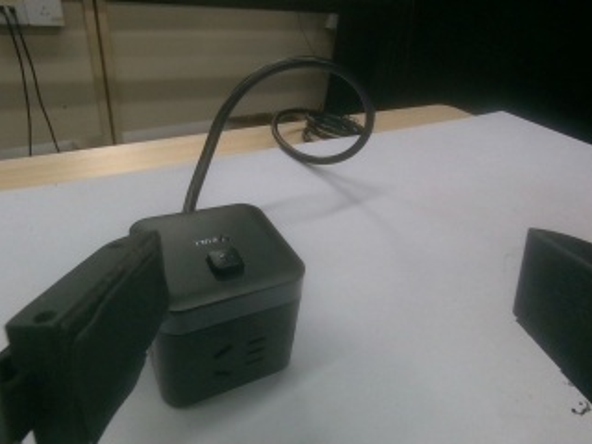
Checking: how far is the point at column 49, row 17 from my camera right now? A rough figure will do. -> approximately 43 inches
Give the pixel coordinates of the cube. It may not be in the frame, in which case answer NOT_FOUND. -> column 224, row 296
